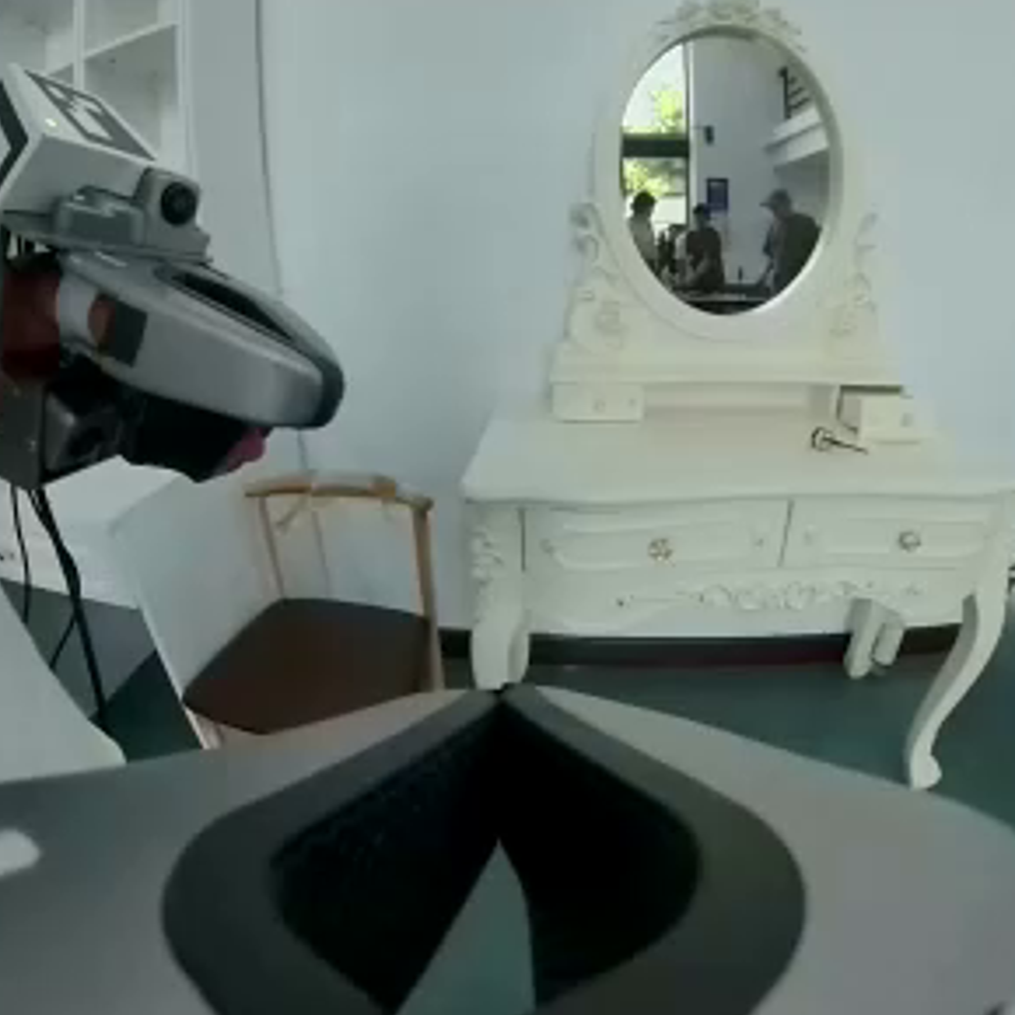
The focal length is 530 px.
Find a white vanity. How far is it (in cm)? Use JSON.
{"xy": [691, 484], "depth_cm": 77.7}
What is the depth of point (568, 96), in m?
1.01
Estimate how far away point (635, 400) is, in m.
1.04
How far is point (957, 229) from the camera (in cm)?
95.4
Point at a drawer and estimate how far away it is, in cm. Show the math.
Pixel: (635, 540)
Endpoints: (525, 542), (781, 534)
Size in the image = sqrt((781 - 525)^2 + (542 - 534)^2) = 256 px
Actual size ≈ 40.9 cm
Depth = focal length * actual size / size in the image = 530 * 40.9 / 256 = 84.7 cm
